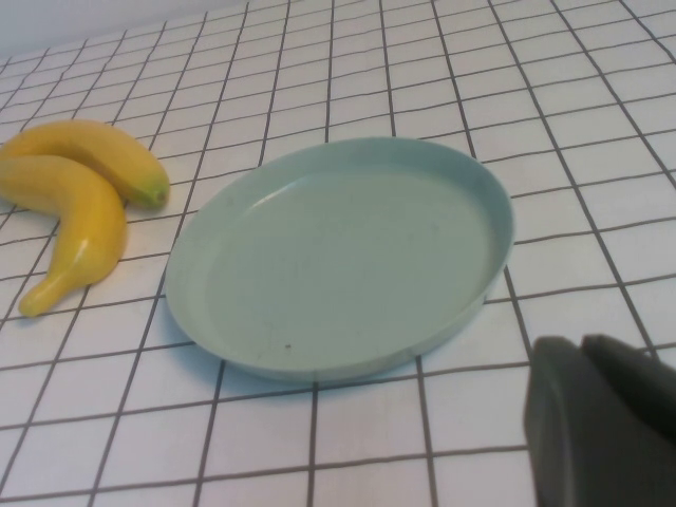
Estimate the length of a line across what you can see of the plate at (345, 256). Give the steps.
Real span ≈ 18.0 cm
Opposite edges: (168, 303), (512, 217)
Span in the image = √((512 - 168)² + (303 - 217)²) = 355 px
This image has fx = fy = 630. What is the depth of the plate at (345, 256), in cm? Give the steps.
Distance from the camera = focal length × real span / span in the image = 630 × 18.0 / 355 = 31.9 cm
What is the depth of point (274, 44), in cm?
59.9
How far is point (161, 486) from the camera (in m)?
0.26
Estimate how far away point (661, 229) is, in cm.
31.3
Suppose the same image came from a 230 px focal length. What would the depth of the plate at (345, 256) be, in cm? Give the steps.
Distance from the camera = focal length × real span / span in the image = 230 × 18.0 / 355 = 11.7 cm
